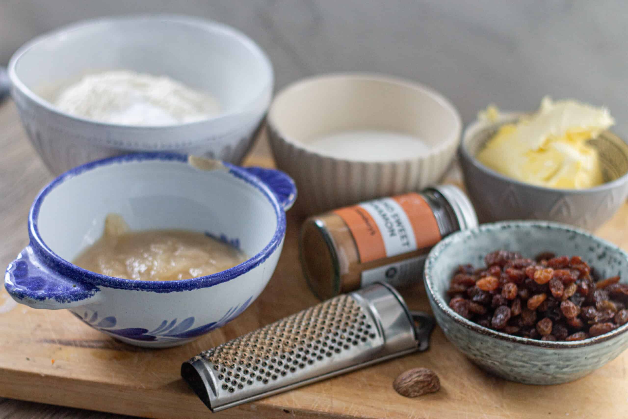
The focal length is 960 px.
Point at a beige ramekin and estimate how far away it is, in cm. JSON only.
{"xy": [360, 113], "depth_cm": 68.5}
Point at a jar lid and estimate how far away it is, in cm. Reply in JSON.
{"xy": [459, 205], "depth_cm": 57.5}
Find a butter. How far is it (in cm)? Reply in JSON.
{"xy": [549, 145], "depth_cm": 59.7}
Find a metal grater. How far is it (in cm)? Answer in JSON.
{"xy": [309, 346], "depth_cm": 50.4}
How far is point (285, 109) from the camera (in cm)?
64.6
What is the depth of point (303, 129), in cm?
66.8
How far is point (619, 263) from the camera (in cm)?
52.8
